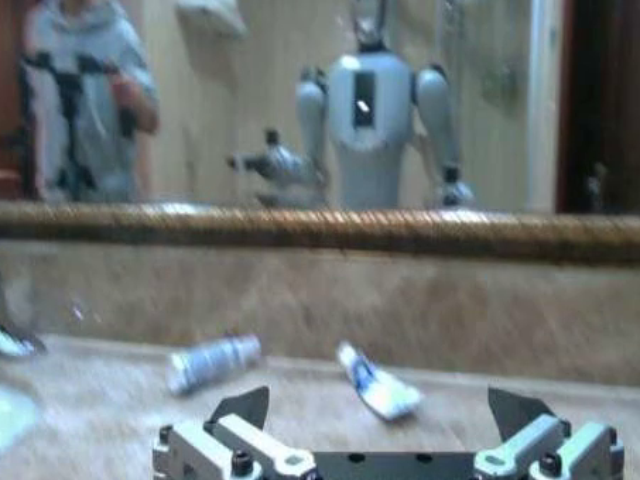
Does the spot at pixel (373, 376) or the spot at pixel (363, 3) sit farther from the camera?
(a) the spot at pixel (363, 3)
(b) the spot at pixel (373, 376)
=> (a) the spot at pixel (363, 3)
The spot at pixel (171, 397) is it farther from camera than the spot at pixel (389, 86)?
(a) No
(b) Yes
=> (a) No
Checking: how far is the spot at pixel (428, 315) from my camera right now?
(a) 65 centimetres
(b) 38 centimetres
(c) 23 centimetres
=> (a) 65 centimetres
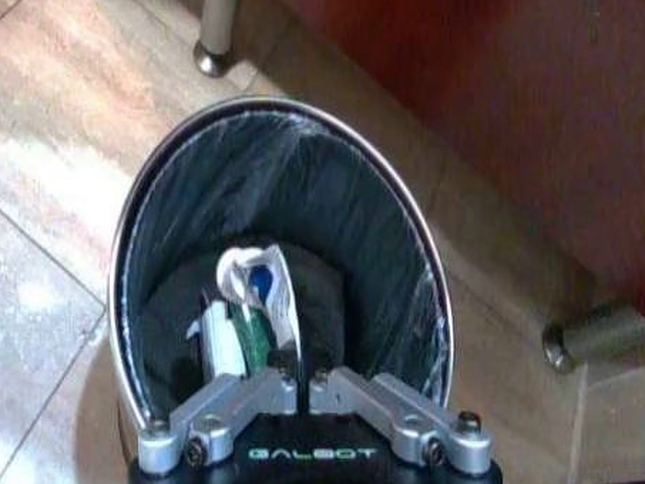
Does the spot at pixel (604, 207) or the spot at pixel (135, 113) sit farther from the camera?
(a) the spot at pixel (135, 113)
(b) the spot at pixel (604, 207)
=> (a) the spot at pixel (135, 113)
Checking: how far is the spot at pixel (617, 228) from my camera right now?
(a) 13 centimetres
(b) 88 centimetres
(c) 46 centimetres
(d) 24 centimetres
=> (c) 46 centimetres
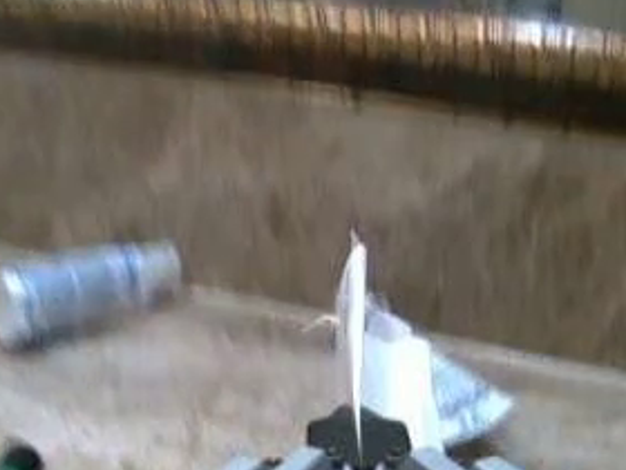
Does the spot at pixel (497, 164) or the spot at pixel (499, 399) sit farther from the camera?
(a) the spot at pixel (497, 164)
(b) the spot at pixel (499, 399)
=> (a) the spot at pixel (497, 164)
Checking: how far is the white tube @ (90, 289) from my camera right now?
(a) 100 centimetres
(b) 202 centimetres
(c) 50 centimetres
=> (c) 50 centimetres
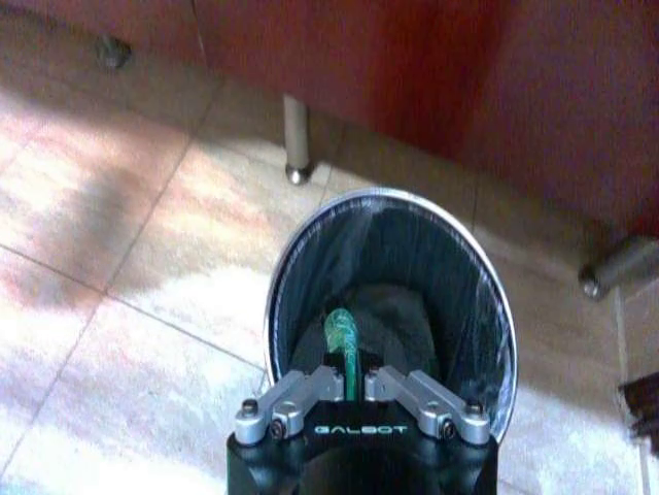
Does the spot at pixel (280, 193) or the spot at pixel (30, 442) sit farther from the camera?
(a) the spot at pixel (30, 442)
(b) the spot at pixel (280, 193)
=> (b) the spot at pixel (280, 193)
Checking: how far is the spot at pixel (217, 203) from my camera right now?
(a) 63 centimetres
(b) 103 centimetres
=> (a) 63 centimetres
